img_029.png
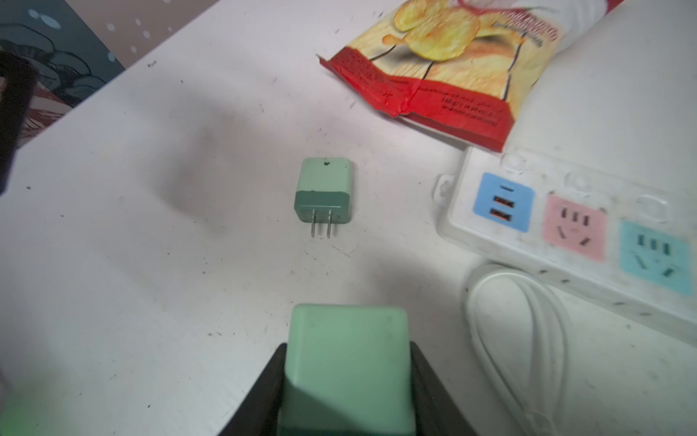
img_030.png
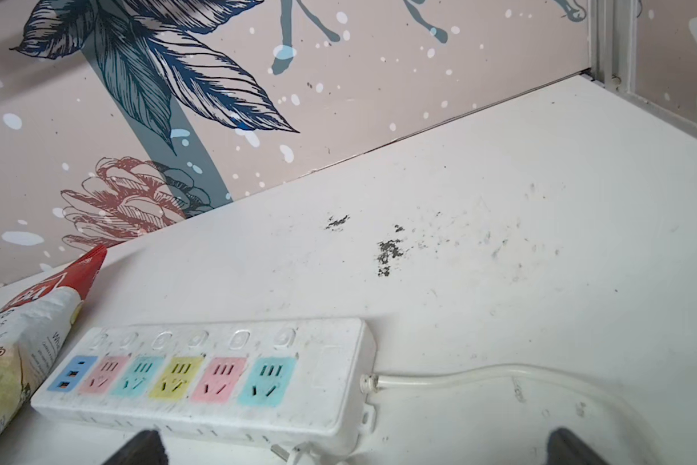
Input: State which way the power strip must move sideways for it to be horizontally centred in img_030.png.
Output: Right.
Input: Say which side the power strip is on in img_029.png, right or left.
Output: Right.
